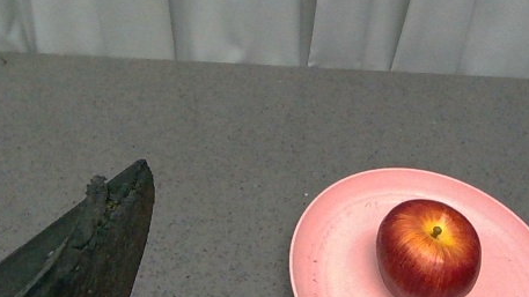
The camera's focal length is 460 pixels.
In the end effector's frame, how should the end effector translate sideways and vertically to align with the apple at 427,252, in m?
right by 0.084 meters, then down by 0.202 meters
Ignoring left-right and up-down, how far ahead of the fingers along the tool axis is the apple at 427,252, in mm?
154 millimeters
